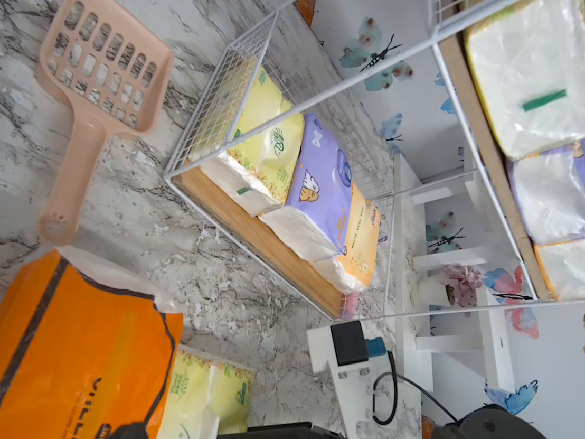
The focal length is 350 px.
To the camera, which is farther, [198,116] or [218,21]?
[218,21]

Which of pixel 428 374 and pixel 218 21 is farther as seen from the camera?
pixel 428 374

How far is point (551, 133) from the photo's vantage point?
0.712ft

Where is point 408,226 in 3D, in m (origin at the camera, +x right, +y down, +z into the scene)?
(0.253, 0.018, 0.783)

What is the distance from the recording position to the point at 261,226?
0.397 meters

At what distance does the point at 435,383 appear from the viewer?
0.753 m

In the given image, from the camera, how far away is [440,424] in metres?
0.716

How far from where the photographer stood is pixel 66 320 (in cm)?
17.5

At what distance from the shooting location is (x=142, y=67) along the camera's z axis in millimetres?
322

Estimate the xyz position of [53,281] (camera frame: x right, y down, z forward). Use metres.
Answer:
(-0.121, 0.030, 0.177)

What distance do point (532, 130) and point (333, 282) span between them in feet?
0.957

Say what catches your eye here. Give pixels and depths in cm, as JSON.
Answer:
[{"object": "orange pack", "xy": [40, 385], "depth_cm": 16.1}]

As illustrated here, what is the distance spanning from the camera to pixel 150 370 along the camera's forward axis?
0.663 feet

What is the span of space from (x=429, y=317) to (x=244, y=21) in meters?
0.643

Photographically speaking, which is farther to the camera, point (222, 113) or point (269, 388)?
point (269, 388)

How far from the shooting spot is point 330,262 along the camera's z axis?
17.00 inches

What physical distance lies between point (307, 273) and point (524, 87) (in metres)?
0.302

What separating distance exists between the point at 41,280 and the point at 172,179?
157mm
